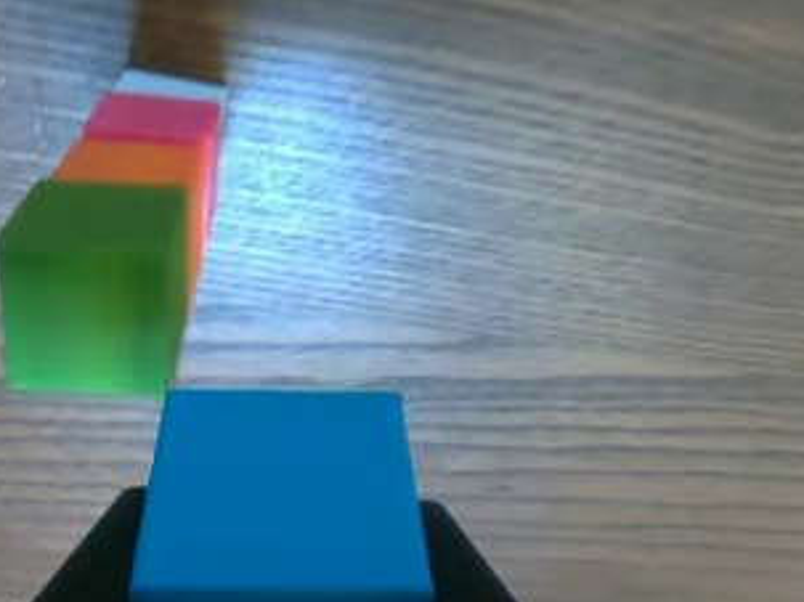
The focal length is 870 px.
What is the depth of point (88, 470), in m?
0.276
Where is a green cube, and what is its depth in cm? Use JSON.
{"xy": [96, 234], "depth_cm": 13.4}
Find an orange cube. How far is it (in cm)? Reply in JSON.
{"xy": [107, 160], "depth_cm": 16.1}
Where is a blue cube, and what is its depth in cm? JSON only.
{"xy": [277, 590], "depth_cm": 7.2}
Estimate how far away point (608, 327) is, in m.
0.252
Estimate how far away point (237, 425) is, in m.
0.089
